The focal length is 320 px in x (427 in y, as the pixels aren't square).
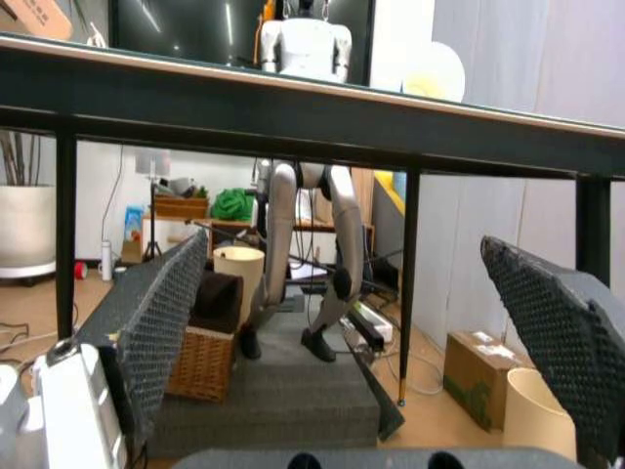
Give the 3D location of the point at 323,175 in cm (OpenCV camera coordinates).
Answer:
(4.7, -17.9, 125.1)

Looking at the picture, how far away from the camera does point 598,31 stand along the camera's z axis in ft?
3.359

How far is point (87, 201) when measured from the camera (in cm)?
241.5

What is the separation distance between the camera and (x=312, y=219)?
8.280ft

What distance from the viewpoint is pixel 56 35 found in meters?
0.334

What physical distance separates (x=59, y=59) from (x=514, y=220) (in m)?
1.471

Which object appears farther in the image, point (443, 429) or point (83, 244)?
point (83, 244)

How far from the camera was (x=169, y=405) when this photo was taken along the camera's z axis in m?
0.996

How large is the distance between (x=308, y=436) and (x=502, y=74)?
136.6cm

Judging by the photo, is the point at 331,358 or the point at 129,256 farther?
the point at 129,256

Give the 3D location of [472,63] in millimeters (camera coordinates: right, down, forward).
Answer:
(793, -639, 1562)

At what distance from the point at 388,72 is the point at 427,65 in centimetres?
249.5

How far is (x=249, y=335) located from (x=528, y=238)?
1160mm

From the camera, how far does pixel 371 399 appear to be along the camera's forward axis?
1129 millimetres

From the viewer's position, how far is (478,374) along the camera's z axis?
1265mm

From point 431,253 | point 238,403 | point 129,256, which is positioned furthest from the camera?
point 129,256

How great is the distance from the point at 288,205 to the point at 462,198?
3.256 ft

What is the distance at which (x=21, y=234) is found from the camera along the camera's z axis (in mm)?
1969

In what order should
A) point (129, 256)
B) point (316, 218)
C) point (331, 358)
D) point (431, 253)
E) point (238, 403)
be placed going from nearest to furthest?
point (238, 403) → point (331, 358) → point (431, 253) → point (129, 256) → point (316, 218)

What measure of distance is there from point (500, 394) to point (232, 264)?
115.0cm

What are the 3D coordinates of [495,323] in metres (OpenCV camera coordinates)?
(0.813, 0.292, 1.395)

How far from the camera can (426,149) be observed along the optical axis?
0.390 m

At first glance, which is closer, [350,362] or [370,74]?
[350,362]
